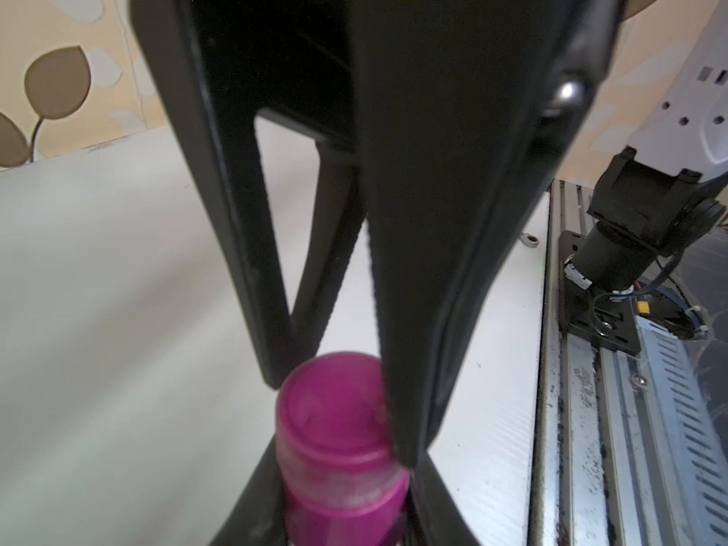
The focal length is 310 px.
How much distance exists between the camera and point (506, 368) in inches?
11.18

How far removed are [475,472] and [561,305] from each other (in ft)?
0.69

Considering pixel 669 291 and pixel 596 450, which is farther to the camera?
pixel 669 291

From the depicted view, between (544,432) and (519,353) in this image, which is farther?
(519,353)

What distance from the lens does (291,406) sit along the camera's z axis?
7.2 cm

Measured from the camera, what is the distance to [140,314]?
26.4cm

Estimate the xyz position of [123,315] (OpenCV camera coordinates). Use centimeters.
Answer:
(-21.7, 3.5, 26.0)

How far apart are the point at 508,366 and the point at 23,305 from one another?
438 mm

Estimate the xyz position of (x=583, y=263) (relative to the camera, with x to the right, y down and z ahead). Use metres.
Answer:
(0.248, -0.011, 0.361)

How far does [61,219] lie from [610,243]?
0.62 metres

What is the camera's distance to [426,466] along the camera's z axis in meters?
0.08

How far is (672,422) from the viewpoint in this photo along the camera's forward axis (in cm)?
26.7

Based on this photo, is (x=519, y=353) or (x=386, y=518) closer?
(x=386, y=518)

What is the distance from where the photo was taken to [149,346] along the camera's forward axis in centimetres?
24.4

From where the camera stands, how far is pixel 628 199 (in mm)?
310

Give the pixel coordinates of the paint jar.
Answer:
[348,513]

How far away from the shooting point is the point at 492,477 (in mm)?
217

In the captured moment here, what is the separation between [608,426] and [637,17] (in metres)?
0.56
